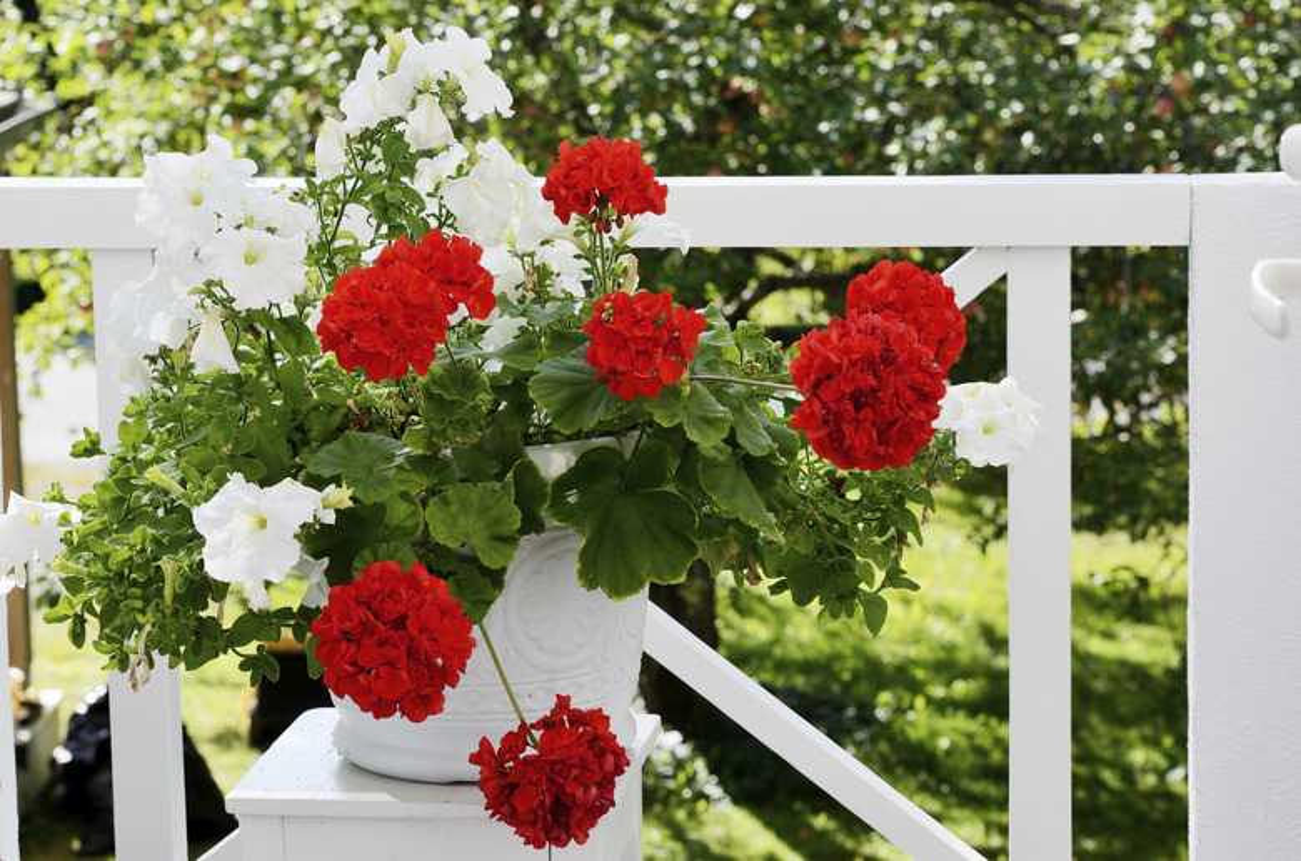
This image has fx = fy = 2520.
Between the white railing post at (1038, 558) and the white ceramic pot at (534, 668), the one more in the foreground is the white ceramic pot.
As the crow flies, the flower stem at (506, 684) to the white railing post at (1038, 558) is 0.6 m.
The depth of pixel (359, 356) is 1.7 m.
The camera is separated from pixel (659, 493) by 1.8 m.
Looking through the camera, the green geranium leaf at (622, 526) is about 1.8 m away.
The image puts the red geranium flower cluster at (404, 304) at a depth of 1.7 m.
